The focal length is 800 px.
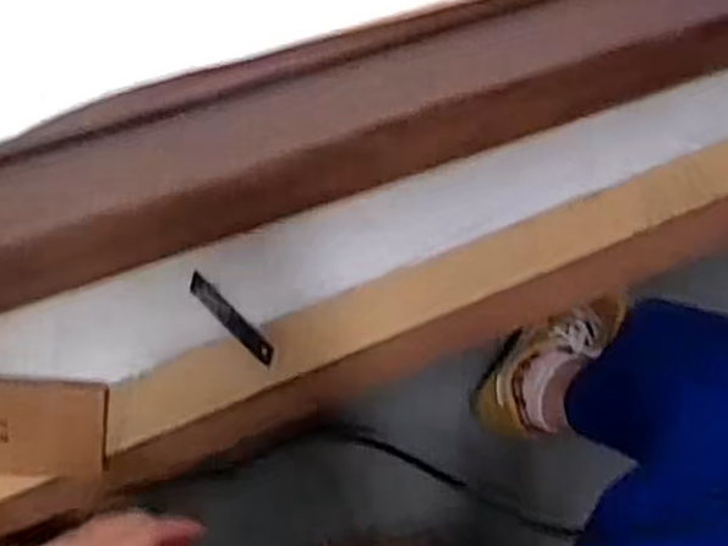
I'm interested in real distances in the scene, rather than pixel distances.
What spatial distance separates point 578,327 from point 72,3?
24.23 inches

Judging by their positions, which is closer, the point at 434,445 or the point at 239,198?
the point at 239,198

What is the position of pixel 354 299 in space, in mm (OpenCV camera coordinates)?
(-9, 24, 727)

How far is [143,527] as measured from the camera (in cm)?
46.3

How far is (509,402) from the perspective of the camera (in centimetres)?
88.2

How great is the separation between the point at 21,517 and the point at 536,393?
528mm

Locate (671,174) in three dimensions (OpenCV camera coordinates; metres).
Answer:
(0.300, -0.096, 0.777)

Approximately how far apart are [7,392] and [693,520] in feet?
1.802

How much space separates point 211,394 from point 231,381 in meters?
0.022

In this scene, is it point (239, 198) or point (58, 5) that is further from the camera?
point (58, 5)

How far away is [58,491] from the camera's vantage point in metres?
0.760

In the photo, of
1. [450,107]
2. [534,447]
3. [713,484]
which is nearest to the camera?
[450,107]

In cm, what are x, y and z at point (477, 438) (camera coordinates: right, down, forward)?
(13.1, 19.0, 91.5)

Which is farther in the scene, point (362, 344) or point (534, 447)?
point (534, 447)

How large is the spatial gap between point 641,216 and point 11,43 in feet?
2.011

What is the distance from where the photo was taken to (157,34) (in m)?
0.747

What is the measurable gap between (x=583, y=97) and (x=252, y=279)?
0.353m

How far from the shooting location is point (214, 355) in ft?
2.344

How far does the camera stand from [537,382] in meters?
0.865

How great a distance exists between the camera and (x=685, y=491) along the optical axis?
1.772ft

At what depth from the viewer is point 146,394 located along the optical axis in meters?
0.708

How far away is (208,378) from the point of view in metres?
0.716

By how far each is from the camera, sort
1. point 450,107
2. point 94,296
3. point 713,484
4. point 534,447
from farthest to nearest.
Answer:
point 534,447, point 94,296, point 713,484, point 450,107
